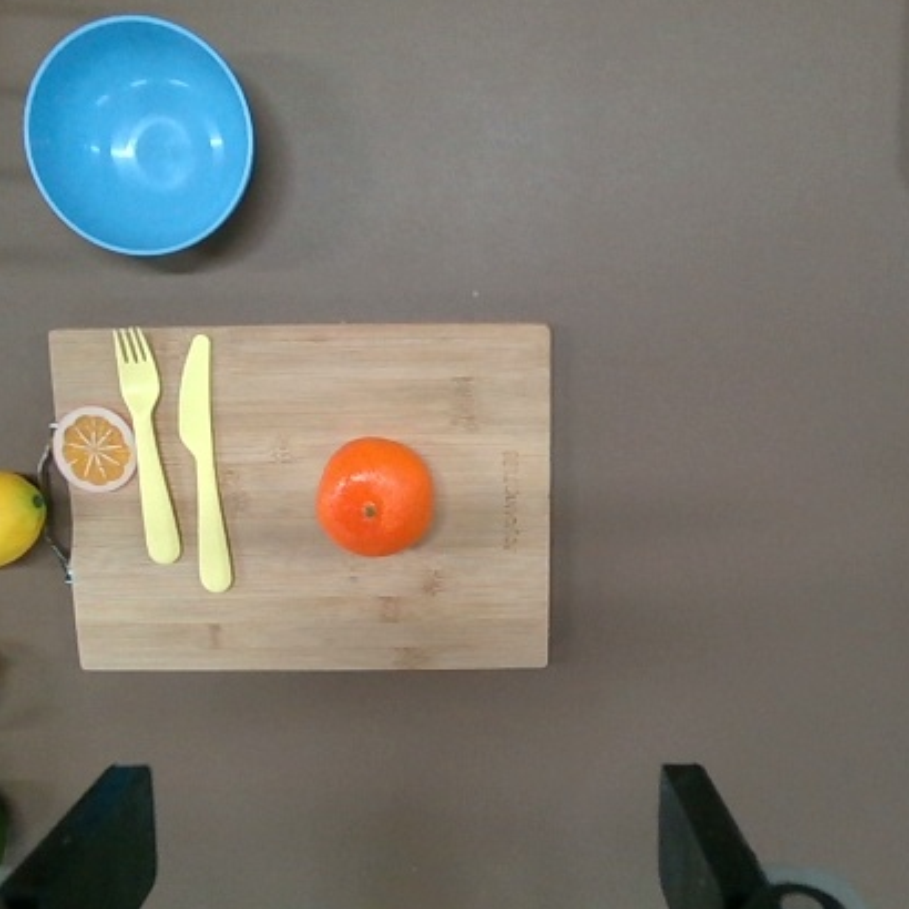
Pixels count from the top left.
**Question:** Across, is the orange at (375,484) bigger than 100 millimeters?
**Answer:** Nope

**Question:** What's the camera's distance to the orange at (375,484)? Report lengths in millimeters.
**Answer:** Approx. 523 millimeters

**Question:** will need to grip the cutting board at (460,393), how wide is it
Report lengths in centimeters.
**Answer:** Approx. 32 centimeters

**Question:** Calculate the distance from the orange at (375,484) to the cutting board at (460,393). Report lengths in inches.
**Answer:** Approx. 3 inches

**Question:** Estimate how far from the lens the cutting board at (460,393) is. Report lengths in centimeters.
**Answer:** Approx. 57 centimeters

